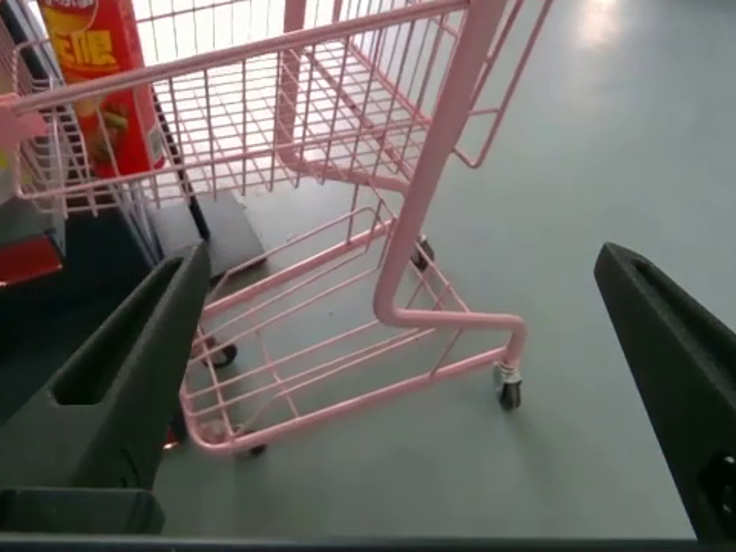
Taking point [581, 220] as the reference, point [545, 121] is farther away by 0.26 m.
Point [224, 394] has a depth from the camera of 0.95 m.
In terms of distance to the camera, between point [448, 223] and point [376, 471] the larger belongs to point [448, 223].
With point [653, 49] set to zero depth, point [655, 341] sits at -1.77 m.
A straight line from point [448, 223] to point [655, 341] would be 1.22 m long.
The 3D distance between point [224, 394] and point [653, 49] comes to 1.93 m.
